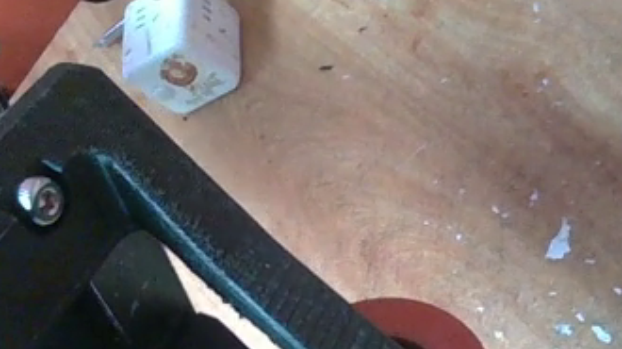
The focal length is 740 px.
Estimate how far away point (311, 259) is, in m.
0.392
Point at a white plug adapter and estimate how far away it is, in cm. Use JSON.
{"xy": [174, 44], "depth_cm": 42.8}
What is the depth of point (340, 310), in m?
0.093
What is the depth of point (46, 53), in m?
0.639
